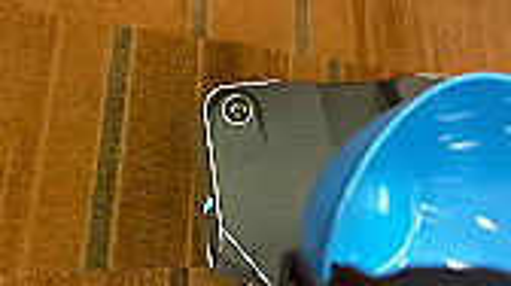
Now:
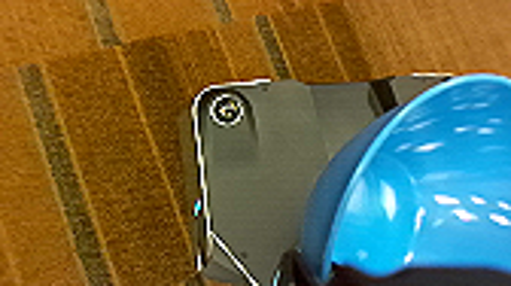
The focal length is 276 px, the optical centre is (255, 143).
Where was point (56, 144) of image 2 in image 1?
[116, 100]
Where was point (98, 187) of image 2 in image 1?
[135, 150]
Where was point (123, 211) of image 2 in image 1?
[146, 181]
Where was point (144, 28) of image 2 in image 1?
[229, 33]
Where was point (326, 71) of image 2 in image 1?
hidden
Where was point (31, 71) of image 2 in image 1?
[124, 32]
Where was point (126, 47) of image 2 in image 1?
[208, 42]
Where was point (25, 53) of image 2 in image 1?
[126, 16]
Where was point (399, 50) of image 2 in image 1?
hidden
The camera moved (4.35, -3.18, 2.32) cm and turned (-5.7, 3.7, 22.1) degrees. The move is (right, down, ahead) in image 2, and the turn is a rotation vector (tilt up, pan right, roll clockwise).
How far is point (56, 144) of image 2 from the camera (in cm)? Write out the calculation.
Match in image 1: (116, 100)
Lens distortion: small
Without the rotation = (116, 100) rotated by (5.7, -3.7, -22.1) degrees = (80, 132)
Shift in x = 80 - 56 = 24 px
Pixels from centre = 80 - 255 = -175 px
Depth = (focal length * move right - pixels from centre * move ahead) / shift = (276 * 4.35 - (-175) * 2.32) / 24 = (1200.6 - (-406)) / 24 = 1606.6 / 24 = 66.9 cm
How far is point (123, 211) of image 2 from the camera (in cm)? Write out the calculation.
Match in image 1: (146, 181)
Lens distortion: small
Without the rotation = (146, 181) rotated by (5.7, -3.7, -22.1) degrees = (145, 196)
Shift in x = 145 - 123 = 22 px
Pixels from centre = 145 - 255 = -110 px
Depth = (focal length * move right - pixels from centre * move ahead) / shift = (276 * 4.35 - (-110) * 2.32) / 22 = (1200.6 - (-255.2)) / 22 = 1455.8 / 22 = 66.2 cm
